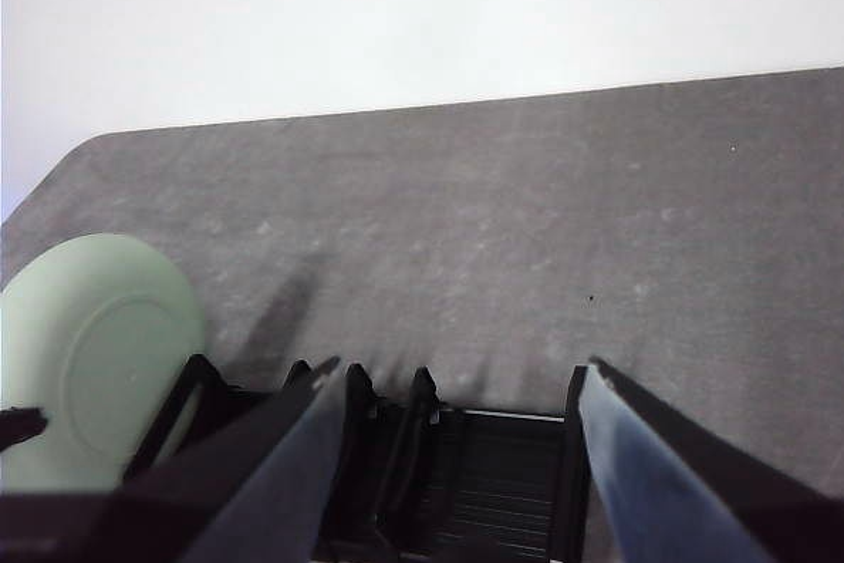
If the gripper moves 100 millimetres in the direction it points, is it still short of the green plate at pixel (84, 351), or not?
yes
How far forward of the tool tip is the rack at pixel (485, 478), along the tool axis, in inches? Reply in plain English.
Moving straight along its axis, the tool tip reaches the level of the rack at pixel (485, 478) after 9.3 inches.
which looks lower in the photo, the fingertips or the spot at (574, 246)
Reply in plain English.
In the photo, the fingertips appear lower than the spot at (574, 246).
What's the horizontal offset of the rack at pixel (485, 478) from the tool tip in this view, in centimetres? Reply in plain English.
The left/right gap between the gripper fingers and the rack at pixel (485, 478) measures 1.4 centimetres to the right.
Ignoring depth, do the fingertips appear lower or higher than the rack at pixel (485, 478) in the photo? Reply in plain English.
The fingertips are higher in the photo.
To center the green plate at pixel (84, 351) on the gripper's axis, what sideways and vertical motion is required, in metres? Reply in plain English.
In the gripper's frame, pointing the fingers straight at the green plate at pixel (84, 351) calls for a shift of 0.227 metres to the left and 0.124 metres down.
